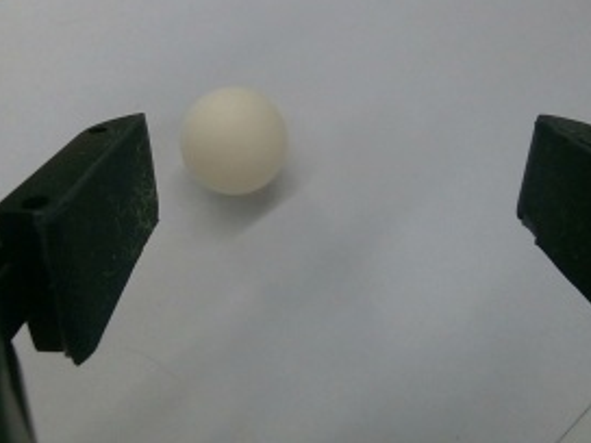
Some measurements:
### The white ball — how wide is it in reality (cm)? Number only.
3.7

